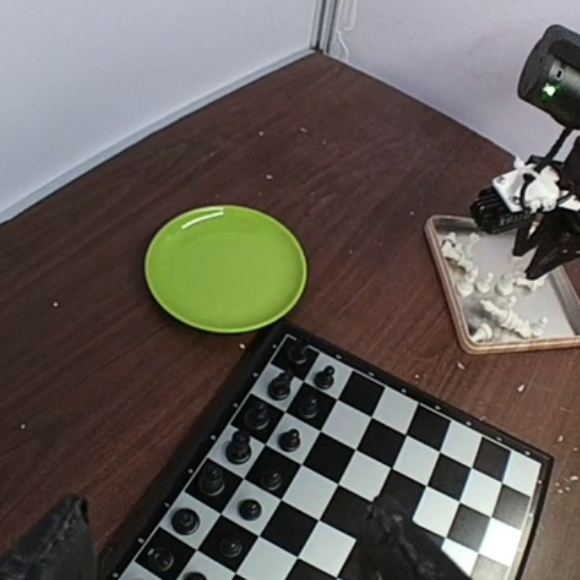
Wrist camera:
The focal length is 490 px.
need distance the board at (376, 437) to the green plate at (226, 269)
[inches] Just the number. 8.2
Which one is closer up, the green plate or the board at (376, 437)? board
I'd like to know the width of the green plate. [inches] Just the number. 5.9
